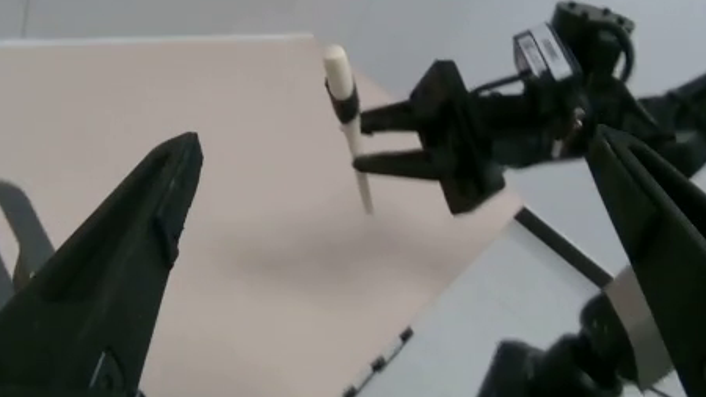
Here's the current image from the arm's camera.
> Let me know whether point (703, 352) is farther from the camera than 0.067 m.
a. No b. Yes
b. Yes
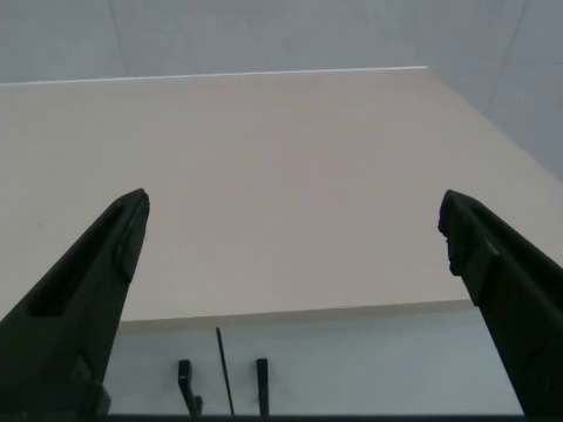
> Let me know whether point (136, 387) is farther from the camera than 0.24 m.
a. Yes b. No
a. Yes
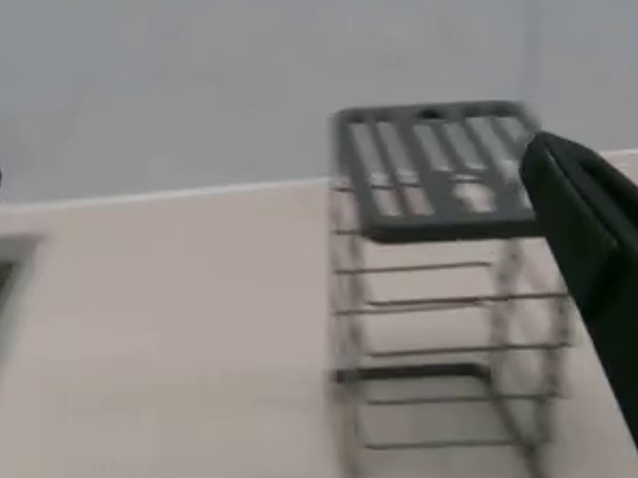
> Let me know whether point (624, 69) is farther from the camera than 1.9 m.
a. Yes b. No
b. No
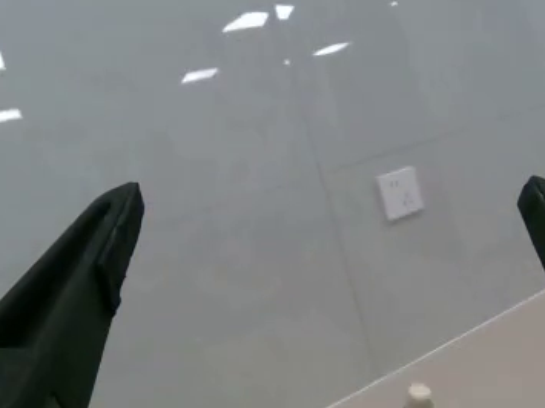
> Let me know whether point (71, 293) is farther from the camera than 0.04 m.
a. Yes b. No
a. Yes
